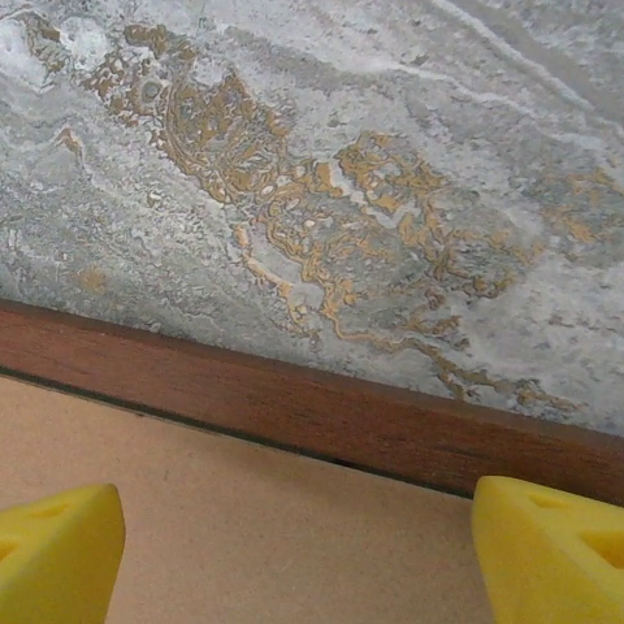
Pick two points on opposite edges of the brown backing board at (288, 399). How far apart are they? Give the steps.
Actual size ≈ 1.9 cm
Endpoints: (278, 444), (296, 367)
Size in pixels = √((296 - 278)² + (444 - 367)²) = 79 px
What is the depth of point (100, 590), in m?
0.086
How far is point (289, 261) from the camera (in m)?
0.124
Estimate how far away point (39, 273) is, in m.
0.145
